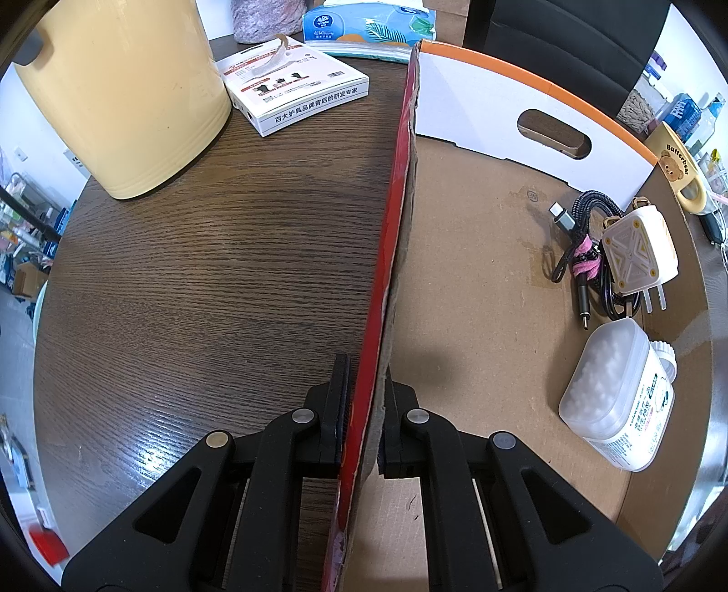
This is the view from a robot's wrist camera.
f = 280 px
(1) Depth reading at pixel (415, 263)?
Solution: 144mm
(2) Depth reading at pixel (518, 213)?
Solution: 157mm
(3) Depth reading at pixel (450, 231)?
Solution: 150mm
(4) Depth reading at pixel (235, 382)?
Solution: 123mm
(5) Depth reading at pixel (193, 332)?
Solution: 130mm
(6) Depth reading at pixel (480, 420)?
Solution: 119mm
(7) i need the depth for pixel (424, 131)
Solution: 164mm
